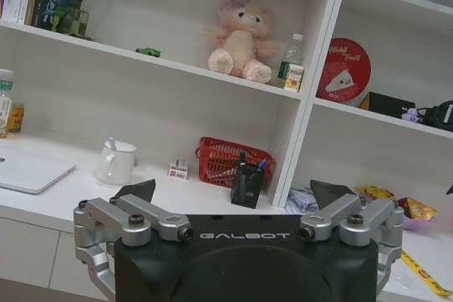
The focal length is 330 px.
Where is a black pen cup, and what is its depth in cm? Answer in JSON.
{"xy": [247, 186], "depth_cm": 91.0}
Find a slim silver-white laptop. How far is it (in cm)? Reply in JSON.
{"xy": [8, 166], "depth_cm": 76.1}
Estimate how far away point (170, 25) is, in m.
1.150
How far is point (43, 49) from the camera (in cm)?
115.1
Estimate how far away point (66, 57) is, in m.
1.156
